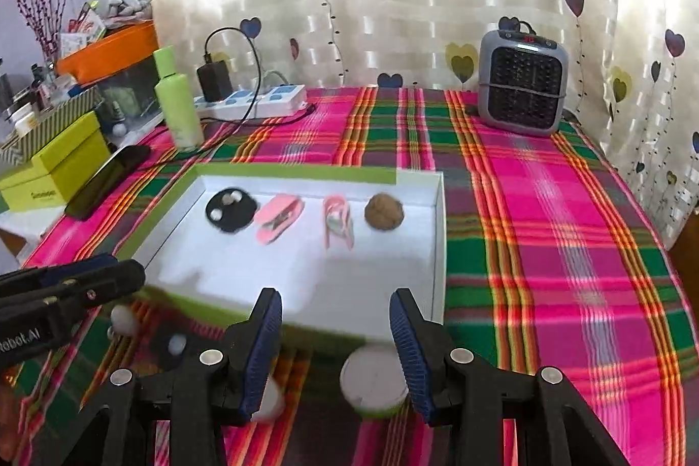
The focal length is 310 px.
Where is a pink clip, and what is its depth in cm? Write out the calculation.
Position in the image: (285, 208)
Endpoints: (256, 234), (297, 196)
Size in pixels = √((297 − 256)² + (234 − 196)²) = 56 px
True size ≈ 4.6 cm
Distance = focal length × true size / size in pixels = 310 × 4.6 / 56 = 25.5 cm
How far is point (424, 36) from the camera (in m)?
0.463
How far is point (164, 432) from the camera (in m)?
0.139
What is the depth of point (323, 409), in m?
0.150
